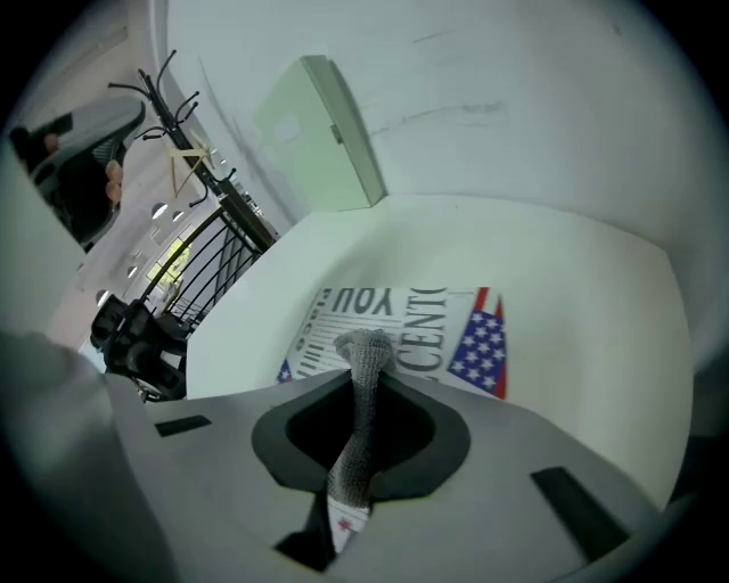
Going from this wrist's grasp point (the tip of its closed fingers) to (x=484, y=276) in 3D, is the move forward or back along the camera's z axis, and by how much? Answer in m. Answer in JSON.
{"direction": "forward", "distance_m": 0.048}

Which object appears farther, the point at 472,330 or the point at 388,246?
the point at 388,246

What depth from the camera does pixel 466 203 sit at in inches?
9.43

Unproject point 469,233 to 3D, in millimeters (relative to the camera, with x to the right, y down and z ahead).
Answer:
(134, -70, 197)

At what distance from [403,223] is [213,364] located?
1.340 ft

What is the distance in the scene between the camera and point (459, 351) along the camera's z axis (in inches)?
3.73

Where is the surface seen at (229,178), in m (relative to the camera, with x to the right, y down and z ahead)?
(-0.581, -0.472, 0.551)

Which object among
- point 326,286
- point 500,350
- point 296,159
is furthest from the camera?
point 296,159

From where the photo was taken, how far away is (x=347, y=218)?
0.362 m

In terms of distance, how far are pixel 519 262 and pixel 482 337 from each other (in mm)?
118

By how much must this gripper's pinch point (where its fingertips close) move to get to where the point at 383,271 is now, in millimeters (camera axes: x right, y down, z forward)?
(30, -74, 108)

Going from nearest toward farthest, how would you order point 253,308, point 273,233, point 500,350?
point 500,350 < point 253,308 < point 273,233

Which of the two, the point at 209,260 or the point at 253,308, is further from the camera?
the point at 209,260

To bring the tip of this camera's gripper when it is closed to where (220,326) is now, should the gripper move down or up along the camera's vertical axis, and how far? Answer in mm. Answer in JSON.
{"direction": "down", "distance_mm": 28}

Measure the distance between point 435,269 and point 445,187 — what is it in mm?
189

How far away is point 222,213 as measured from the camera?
1.721 m

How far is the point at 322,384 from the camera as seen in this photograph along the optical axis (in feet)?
0.267

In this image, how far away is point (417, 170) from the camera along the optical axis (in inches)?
10.83

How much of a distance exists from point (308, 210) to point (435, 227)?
580mm

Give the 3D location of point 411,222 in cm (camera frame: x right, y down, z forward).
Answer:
(7.4, -10.4, 25.8)

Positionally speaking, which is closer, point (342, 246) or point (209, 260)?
point (342, 246)

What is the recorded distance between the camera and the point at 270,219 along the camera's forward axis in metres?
1.057

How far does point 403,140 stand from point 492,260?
253mm

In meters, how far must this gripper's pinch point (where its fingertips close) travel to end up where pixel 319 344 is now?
0.046

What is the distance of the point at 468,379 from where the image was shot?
0.272 feet

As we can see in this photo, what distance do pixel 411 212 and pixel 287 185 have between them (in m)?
0.569

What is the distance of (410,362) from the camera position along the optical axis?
4.05 inches
